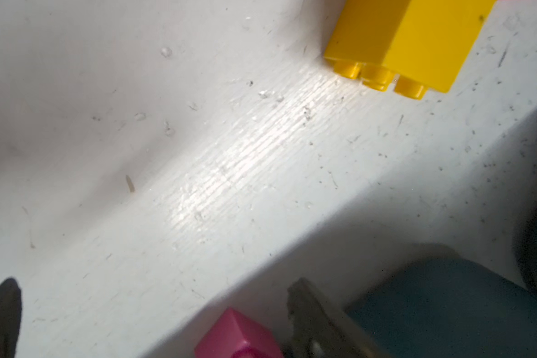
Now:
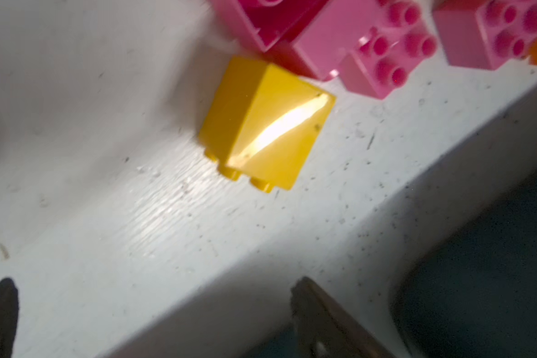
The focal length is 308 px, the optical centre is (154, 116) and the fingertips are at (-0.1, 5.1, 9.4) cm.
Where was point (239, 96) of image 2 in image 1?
out of view
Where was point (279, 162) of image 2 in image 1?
[438, 59]
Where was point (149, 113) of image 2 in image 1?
[275, 31]
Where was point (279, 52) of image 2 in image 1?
out of view
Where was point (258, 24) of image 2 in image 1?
out of view
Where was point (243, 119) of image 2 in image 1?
[403, 11]
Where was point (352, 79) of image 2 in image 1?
out of view
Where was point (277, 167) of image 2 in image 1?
[435, 66]
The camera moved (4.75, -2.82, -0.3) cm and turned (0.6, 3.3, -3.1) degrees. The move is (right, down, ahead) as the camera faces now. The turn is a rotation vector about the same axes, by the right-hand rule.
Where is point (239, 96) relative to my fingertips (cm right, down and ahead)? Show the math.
Same point in image 1: out of view, so can't triangulate
Estimated depth ≈ 11.9 cm
Right of the camera = (x − centre x) × depth / focal length = (239 − 154) × 11.9 / 308 = 3.3 cm
Down from the camera = (y − centre y) × depth / focal length = (96 − 116) × 11.9 / 308 = -0.8 cm
Offset = (right, down, depth) − fingertips = (3.3, -0.8, 11.9) − (-0.1, 5.1, 9.4) = (3.4, -5.9, 2.5) cm
If I closed now, would that point be between the fingertips? no
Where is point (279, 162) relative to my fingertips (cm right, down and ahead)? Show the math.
Same point in image 1: (438, 59)
Lens distortion: small
With the camera's turn undone = (438, 59) rotated by (-0.6, -3.3, 3.1) degrees = (409, 79)
Parallax in x = 409 − 279 = 130 px
Pixels from centre = 409 − 154 = 255 px
Depth = (focal length × move right − pixels from centre × move ahead) / parallax = (308 × 4.75 − 255 × (-0.3)) / 130 = (1463 − (-76.5)) / 130 = 1539.5 / 130 = 11.8 cm
Right of the camera ≈ 4.8 cm
Down from the camera ≈ 1.6 cm
Offset = (right, down, depth) − fingertips = (4.8, 1.6, 11.8) − (-0.1, 5.1, 9.4) = (4.9, -3.5, 2.4) cm
If I closed now, would that point be between the fingertips? no
